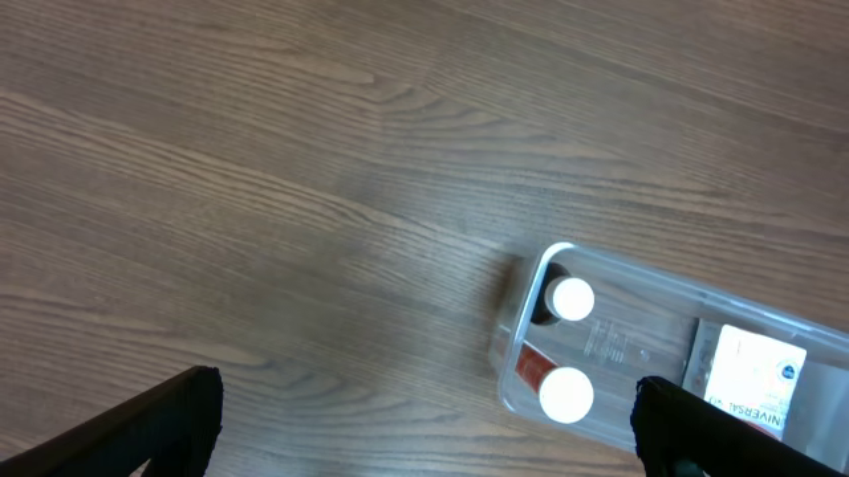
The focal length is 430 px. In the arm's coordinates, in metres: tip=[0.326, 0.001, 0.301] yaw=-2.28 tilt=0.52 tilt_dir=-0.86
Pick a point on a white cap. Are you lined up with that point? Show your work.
White cap: pixel (567, 395)
Where the gripper would land: (394, 295)
Offset right in the image: about 0.106 m
Offset up in the image: about -0.051 m
Image right, in the arm's axes = (cos(yaw), sin(yaw)) = (cos(-2.28), sin(-2.28)) = (-0.651, -0.759)
Image up, in the arm's axes = (-sin(yaw), cos(yaw)) = (0.759, -0.651)
Move = offset right * image right + offset up * image up = 0.106 * (-0.651, -0.759) + (-0.051) * (0.759, -0.651) = (-0.108, -0.047) m
Target = tip + move = (0.326, 0.001) + (-0.108, -0.047) = (0.218, -0.046) m
Distance to move = sqrt((-0.108)^2 + (-0.047)^2) = 0.118 m
Lined up (within 0.02 m)? 0.118 >= 0.02, so no
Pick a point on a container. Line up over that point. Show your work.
Container: pixel (626, 329)
Where the gripper would land: (394, 295)
Offset right in the image: about 0.226 m
Offset up in the image: about -0.031 m
Image right, in the arm's axes = (cos(yaw), sin(yaw)) = (cos(-2.28), sin(-2.28)) = (-0.651, -0.759)
Image up, in the arm's axes = (-sin(yaw), cos(yaw)) = (0.759, -0.651)
Move = offset right * image right + offset up * image up = 0.226 * (-0.651, -0.759) + (-0.031) * (0.759, -0.651) = (-0.171, -0.151) m
Target = tip + move = (0.326, 0.001) + (-0.171, -0.151) = (0.155, -0.150) m
Distance to move = sqrt((-0.171)^2 + (-0.151)^2) = 0.228 m
Lined up before the move (within 0.02 m)? 0.228 >= 0.02, so no
